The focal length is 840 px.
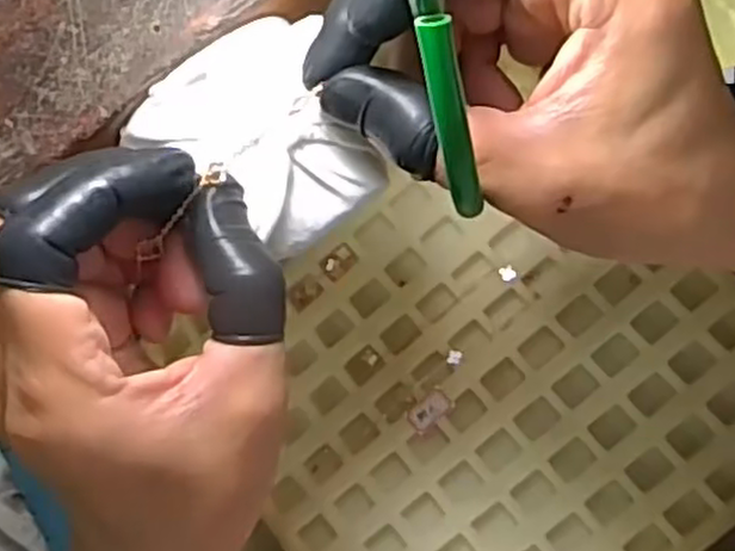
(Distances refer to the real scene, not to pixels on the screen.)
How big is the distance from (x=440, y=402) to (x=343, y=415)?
52mm

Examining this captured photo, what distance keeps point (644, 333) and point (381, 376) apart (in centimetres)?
13.3

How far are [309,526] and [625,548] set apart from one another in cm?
15.6

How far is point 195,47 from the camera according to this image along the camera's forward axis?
253 millimetres

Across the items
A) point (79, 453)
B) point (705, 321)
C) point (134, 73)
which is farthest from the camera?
point (705, 321)

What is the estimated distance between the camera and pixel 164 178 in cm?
22.0

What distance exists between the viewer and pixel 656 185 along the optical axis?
22.1 centimetres

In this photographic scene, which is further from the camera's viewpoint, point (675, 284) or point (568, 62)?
point (675, 284)

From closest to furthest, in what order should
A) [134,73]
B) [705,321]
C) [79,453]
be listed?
[79,453], [134,73], [705,321]

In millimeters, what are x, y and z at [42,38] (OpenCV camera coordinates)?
(-101, -73, 256)

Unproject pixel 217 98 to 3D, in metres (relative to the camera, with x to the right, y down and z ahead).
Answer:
(-0.046, -0.055, 0.257)

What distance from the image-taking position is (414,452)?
1.412 ft

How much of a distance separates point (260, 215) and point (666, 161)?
11.7 cm

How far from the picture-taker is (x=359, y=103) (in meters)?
0.231

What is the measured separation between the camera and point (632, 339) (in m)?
0.417

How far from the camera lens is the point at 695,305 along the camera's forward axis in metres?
0.415

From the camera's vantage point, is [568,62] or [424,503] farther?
[424,503]

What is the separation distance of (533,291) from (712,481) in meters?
0.121

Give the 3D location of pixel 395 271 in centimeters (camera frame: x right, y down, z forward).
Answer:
(1.5, -0.2, 44.5)

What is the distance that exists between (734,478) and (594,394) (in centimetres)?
7.2

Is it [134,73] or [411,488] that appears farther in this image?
[411,488]

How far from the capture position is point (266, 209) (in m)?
0.257

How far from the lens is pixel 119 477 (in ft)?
0.711
